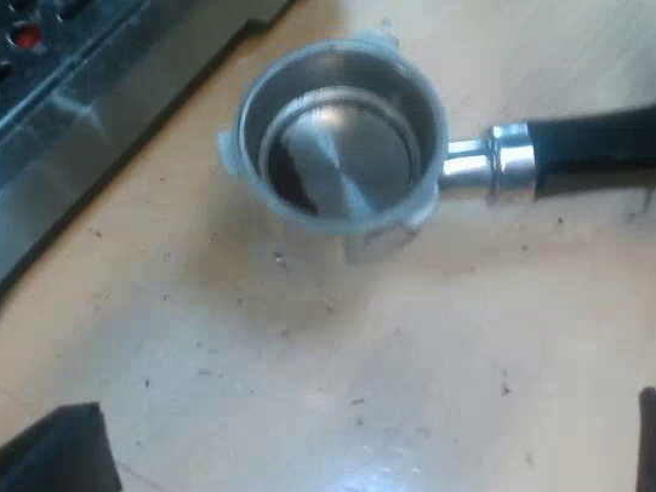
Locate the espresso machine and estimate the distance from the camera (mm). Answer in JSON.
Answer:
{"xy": [66, 118], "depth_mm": 252}

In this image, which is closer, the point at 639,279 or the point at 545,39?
the point at 639,279

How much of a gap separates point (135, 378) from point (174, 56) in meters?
0.120

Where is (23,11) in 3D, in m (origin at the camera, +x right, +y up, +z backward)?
(-0.105, 0.081, -0.265)

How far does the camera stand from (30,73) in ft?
0.834

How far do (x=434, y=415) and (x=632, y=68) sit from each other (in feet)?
0.652

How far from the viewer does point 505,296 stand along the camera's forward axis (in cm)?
29.0

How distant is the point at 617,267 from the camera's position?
30.0 centimetres

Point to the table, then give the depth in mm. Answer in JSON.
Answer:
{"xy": [320, 370], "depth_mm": 270}

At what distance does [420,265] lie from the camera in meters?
0.293

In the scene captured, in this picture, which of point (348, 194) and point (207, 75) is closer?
point (348, 194)

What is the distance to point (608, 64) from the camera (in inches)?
13.78

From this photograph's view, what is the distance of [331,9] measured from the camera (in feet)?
1.153

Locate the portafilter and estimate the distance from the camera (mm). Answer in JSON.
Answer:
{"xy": [342, 153], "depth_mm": 227}

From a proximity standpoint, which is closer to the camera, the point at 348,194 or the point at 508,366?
the point at 348,194

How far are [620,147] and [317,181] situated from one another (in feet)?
0.307

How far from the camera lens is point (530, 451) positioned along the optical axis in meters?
0.262

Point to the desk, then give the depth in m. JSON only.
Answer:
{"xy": [320, 432], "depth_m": 0.259}

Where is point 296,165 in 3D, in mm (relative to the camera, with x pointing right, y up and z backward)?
(-10, 24, -225)

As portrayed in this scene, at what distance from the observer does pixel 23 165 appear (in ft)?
0.796
